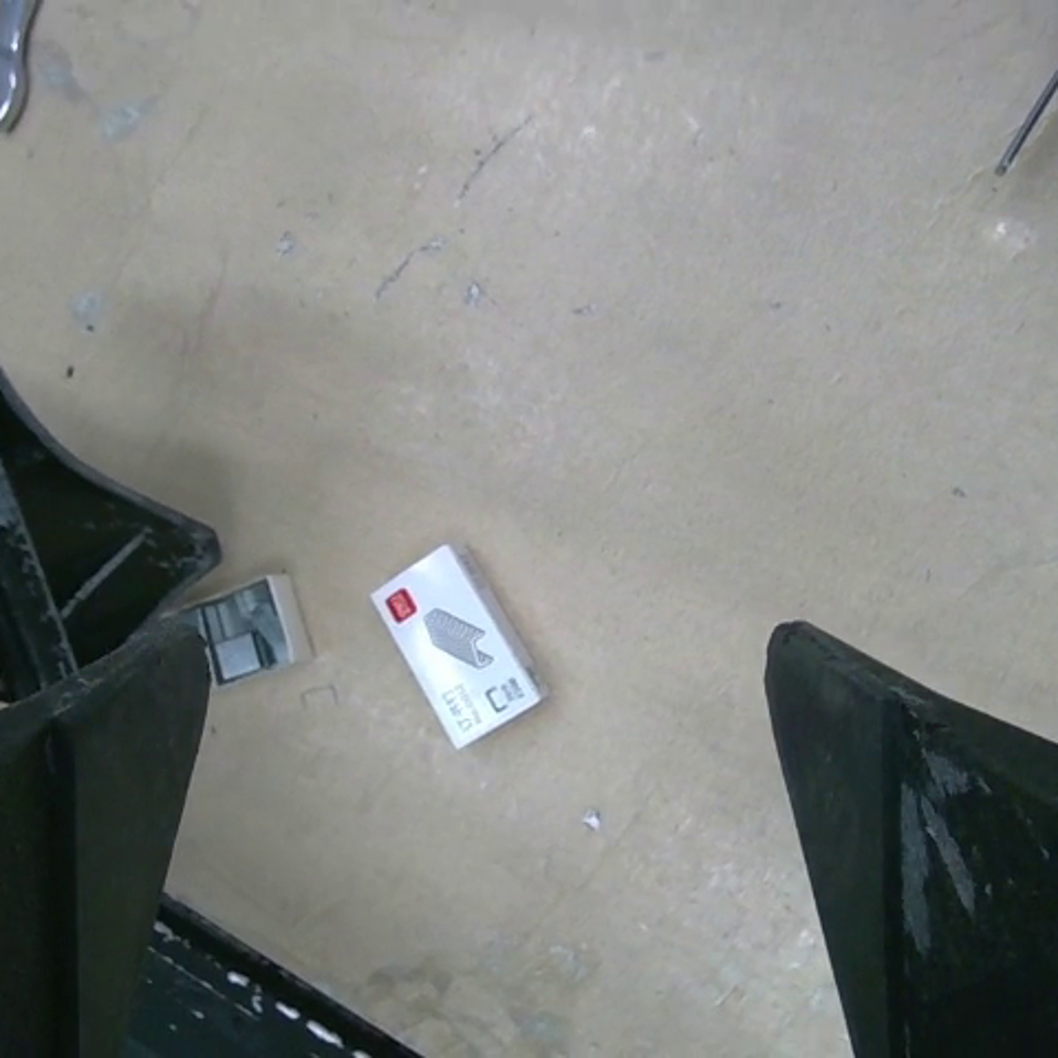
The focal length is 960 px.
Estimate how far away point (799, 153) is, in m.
0.269
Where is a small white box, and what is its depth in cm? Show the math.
Position in the image: (435, 605)
Opposite edges: (414, 564), (503, 723)
Apparent size = sqrt((503 - 414)^2 + (723 - 564)^2) = 182 px
Actual size: about 5.4 cm
Depth = focal length * actual size / apparent size = 960 * 5.4 / 182 = 28.5 cm
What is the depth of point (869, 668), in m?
0.119
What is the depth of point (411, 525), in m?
0.307
